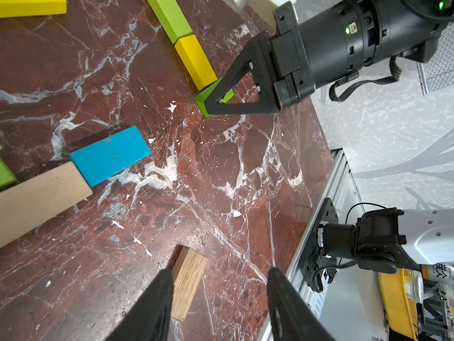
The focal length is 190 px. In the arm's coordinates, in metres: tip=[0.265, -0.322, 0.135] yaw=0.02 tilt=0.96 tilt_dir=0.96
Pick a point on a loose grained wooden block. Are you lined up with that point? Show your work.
Loose grained wooden block: at (187, 284)
Where the gripper would land if lowered vertically: (139, 250)
Gap right in the picture ≈ 0.048 m
Gap up in the picture ≈ -0.033 m
Picture right, in the arm's axes = (cos(yaw), sin(yaw)) = (cos(0.02), sin(0.02)) = (1.000, 0.020)
Picture up, in the arm's axes = (-sin(yaw), cos(yaw)) = (-0.020, 1.000)
Move = gap right × picture right + gap up × picture up = 0.048 × (1.000, 0.020) + (-0.033) × (-0.020, 1.000) = (0.049, -0.032) m
Goal = tip + move = (0.265, -0.322) + (0.049, -0.032) = (0.314, -0.354) m
Distance to move = √(0.049² + (-0.032)²) = 0.059 m
Lined up (within 0.02 m)? 0.059 ≥ 0.02, so no
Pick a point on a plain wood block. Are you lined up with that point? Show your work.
Plain wood block: at (29, 203)
Where the gripper would land if lowered vertically: (139, 250)
Gap right in the picture ≈ -0.083 m
Gap up in the picture ≈ 0.037 m
Picture right, in the arm's axes = (cos(yaw), sin(yaw)) = (cos(0.02), sin(0.02)) = (1.000, 0.020)
Picture up, in the arm's axes = (-sin(yaw), cos(yaw)) = (-0.020, 1.000)
Move = gap right × picture right + gap up × picture up = -0.083 × (1.000, 0.020) + 0.037 × (-0.020, 1.000) = (-0.084, 0.035) m
Goal = tip + move = (0.265, -0.322) + (-0.084, 0.035) = (0.181, -0.287) m
Distance to move = √((-0.084)² + 0.035²) = 0.091 m
Lined up (within 0.02 m)? 0.091 ≥ 0.02, so no
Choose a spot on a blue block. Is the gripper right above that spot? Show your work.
Blue block: at (109, 154)
Where the gripper would land if lowered vertically: (139, 250)
Gap right in the picture ≈ -0.039 m
Gap up in the picture ≈ 0.079 m
Picture right, in the arm's axes = (cos(yaw), sin(yaw)) = (cos(0.02), sin(0.02)) = (1.000, 0.020)
Picture up, in the arm's axes = (-sin(yaw), cos(yaw)) = (-0.020, 1.000)
Move = gap right × picture right + gap up × picture up = -0.039 × (1.000, 0.020) + 0.079 × (-0.020, 1.000) = (-0.041, 0.078) m
Goal = tip + move = (0.265, -0.322) + (-0.041, 0.078) = (0.224, -0.244) m
Distance to move = √((-0.041)² + 0.078²) = 0.088 m
Lined up (within 0.02 m)? 0.088 ≥ 0.02, so no
